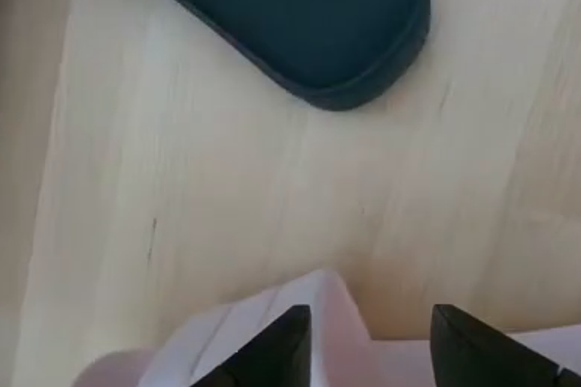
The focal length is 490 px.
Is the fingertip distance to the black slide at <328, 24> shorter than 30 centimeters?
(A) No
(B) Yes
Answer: (B) Yes
